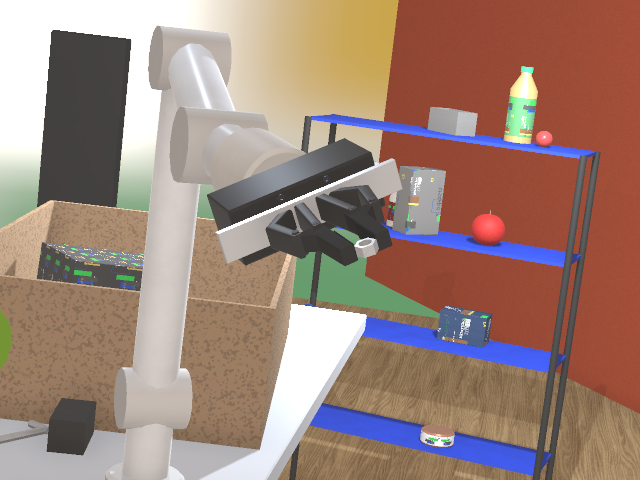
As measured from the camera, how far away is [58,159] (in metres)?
4.55

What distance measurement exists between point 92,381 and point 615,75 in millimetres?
3925

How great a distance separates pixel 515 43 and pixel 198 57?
472.9cm

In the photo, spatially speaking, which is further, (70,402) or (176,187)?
(70,402)

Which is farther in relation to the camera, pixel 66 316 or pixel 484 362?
pixel 484 362

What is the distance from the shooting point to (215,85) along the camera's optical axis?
1.16m

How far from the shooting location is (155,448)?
133.8cm

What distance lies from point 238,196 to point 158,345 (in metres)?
0.43

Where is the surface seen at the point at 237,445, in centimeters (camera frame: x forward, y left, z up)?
(158.6, 9.7, -24.1)

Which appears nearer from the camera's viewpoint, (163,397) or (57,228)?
(163,397)

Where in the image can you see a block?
[71,426]

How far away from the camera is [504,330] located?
19.032ft

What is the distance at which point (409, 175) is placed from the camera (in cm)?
336.1

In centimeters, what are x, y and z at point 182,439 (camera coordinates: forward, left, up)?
(158.7, 16.1, -23.4)

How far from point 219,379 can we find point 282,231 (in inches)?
28.58

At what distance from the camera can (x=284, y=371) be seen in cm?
194.4

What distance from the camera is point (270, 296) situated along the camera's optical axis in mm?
2162

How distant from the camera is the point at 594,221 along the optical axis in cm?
525.0
